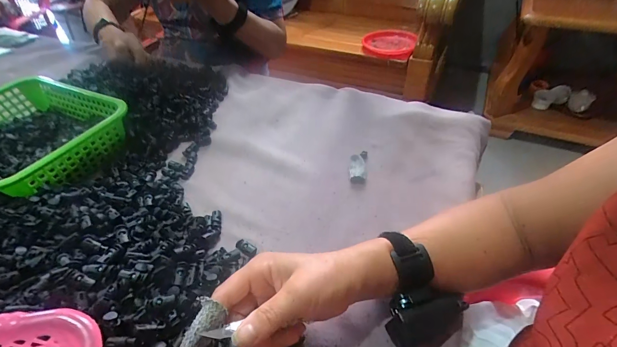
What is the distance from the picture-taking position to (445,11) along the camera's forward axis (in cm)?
98.6

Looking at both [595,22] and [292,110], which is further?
[595,22]

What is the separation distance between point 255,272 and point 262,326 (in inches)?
1.84

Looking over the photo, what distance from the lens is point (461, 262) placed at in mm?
302

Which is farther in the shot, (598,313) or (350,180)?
(350,180)

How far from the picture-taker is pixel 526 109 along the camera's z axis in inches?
51.73

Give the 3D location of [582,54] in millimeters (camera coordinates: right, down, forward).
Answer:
(1036, -450, 1150)

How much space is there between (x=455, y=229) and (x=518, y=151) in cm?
119.3

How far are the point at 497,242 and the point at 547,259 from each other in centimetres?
5.4

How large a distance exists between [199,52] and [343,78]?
2.492 feet

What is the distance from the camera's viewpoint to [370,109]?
22.04 inches

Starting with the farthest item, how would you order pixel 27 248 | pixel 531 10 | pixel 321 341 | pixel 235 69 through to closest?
pixel 531 10 > pixel 235 69 > pixel 27 248 > pixel 321 341

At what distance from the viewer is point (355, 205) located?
42.7 centimetres

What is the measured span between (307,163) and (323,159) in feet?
0.09

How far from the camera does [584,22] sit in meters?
1.03

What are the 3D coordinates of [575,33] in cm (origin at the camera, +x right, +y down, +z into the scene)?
(93.4, -48.9, 106.5)

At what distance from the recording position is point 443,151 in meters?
0.49

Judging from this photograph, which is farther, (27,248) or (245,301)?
(27,248)

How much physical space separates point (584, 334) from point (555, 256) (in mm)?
136

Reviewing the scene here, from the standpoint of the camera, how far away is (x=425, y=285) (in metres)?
0.29

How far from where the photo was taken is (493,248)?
12.00 inches

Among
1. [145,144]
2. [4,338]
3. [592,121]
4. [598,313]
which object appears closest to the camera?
[598,313]

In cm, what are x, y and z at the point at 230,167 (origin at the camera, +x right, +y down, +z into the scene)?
(-12.8, -0.9, 49.5)
